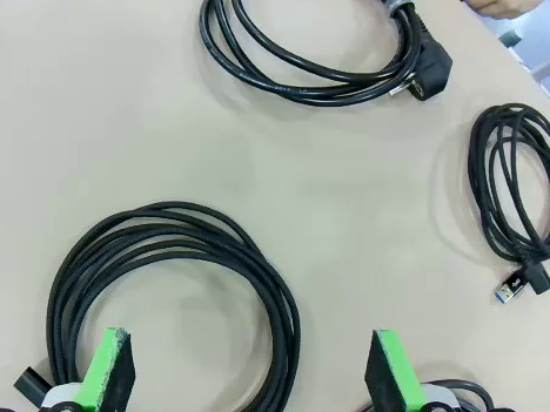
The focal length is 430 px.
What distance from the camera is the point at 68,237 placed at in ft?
0.76

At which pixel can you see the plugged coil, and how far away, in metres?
[315, 22], 0.298 metres

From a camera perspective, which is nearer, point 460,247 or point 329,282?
point 329,282

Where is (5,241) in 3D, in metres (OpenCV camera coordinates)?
(-0.163, 0.020, 0.221)

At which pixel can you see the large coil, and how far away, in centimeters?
(174, 335), 23.9 centimeters

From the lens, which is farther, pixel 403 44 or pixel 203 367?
pixel 403 44

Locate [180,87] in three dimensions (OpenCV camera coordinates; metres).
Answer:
(-0.060, -0.077, 0.264)

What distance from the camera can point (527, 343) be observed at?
305mm

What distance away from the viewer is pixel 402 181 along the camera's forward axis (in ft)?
0.96

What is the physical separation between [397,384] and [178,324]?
0.16 metres

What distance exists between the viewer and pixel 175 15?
271mm

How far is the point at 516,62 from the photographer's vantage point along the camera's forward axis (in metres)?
0.35

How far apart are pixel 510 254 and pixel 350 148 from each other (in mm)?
156

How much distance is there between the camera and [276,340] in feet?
0.79

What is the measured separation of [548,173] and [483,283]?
135mm

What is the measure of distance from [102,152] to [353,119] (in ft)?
0.55

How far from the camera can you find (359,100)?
261 mm

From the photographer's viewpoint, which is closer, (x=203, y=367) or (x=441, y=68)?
(x=203, y=367)

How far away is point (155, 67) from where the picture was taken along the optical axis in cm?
26.2
